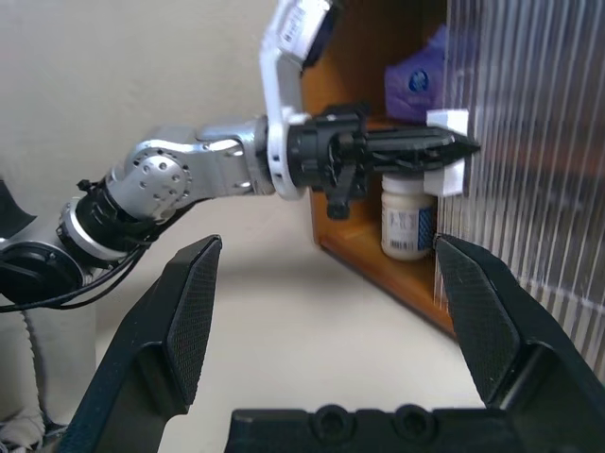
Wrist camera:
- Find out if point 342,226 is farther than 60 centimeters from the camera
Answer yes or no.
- no
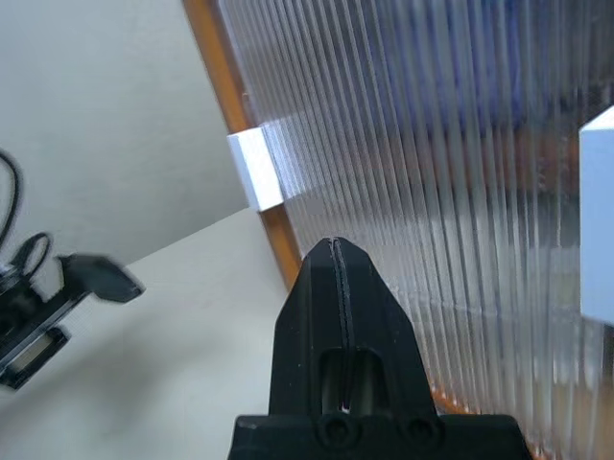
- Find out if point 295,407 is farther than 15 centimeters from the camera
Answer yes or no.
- no
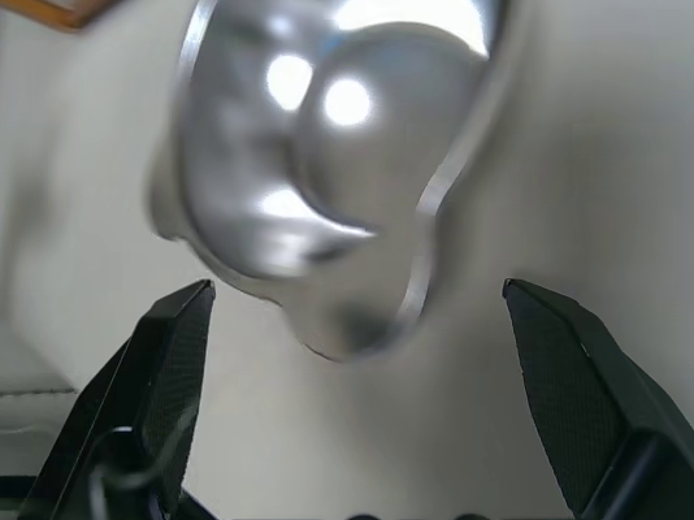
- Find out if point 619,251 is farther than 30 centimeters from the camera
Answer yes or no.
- no
